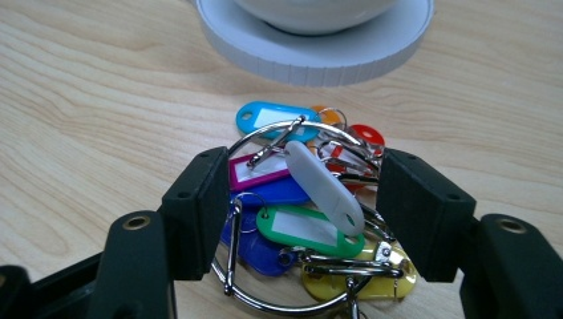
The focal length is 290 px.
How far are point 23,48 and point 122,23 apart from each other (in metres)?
0.066

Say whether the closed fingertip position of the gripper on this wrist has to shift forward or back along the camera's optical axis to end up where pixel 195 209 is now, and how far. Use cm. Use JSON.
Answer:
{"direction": "back", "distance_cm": 4.4}

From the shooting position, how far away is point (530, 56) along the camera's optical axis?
0.635 ft

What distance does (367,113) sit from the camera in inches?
6.60

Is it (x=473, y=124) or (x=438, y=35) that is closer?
(x=473, y=124)

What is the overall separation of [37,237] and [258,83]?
13.6 centimetres

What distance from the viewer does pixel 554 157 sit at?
0.503 ft

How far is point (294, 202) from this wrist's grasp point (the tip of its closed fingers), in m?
0.022

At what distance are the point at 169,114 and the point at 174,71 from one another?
0.036 m

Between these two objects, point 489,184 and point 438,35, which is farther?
point 438,35

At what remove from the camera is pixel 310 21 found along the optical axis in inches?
5.86

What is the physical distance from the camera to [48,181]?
0.145m

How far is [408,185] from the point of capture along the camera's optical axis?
3.22 inches

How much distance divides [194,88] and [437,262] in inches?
6.14

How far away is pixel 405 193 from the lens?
0.083m

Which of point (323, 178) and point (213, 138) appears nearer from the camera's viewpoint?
point (323, 178)

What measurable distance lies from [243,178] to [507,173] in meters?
0.136

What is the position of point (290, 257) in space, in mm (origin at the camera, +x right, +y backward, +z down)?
(4, -119, 40)

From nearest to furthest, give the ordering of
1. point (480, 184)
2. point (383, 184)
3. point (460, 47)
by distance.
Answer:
point (383, 184) → point (480, 184) → point (460, 47)

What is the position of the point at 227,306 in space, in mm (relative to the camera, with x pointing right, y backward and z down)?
(-22, -116, 59)

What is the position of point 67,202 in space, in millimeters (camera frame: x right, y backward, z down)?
(-104, -139, 21)

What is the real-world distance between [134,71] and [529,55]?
26.2 cm

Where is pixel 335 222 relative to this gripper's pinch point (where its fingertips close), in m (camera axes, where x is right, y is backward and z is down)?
(0.013, -0.003, 0.019)

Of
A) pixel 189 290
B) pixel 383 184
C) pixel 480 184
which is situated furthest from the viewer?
pixel 480 184

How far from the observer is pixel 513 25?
21.0 cm

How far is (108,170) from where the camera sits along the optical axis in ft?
0.486

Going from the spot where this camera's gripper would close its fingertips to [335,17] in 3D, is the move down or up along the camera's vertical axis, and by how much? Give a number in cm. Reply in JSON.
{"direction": "up", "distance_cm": 7.7}
